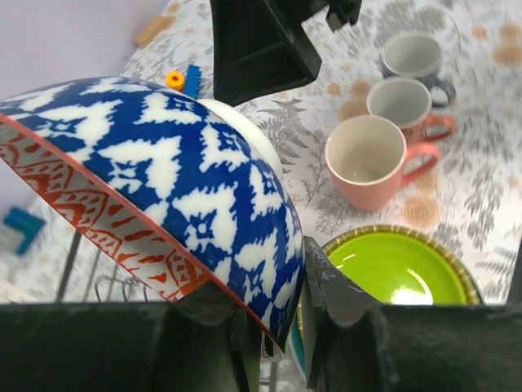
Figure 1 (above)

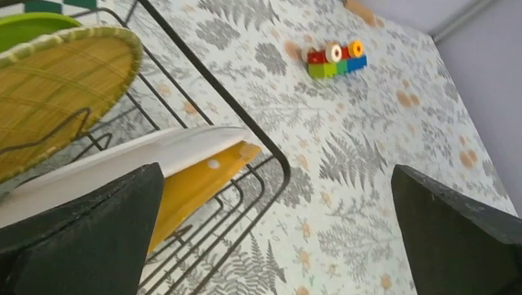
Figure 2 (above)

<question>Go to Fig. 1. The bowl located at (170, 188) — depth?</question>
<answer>Measured from the camera, the bowl located at (170, 188) is 0.075 meters away.</answer>
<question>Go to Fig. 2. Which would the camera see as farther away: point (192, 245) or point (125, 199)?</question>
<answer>Between point (192, 245) and point (125, 199), the more distant from the lens is point (192, 245).</answer>
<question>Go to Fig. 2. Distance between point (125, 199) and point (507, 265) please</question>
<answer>The real-world distance between point (125, 199) and point (507, 265) is approximately 0.096 meters.</answer>
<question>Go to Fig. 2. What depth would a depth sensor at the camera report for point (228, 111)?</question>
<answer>Looking through the camera, point (228, 111) is about 0.505 meters away.</answer>
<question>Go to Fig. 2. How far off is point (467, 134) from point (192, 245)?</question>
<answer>In the real scene, point (192, 245) and point (467, 134) are separated by 0.691 meters, point to point.</answer>
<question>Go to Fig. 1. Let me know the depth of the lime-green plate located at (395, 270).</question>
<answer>Along the camera's viewing axis, the lime-green plate located at (395, 270) is 0.357 meters out.</answer>
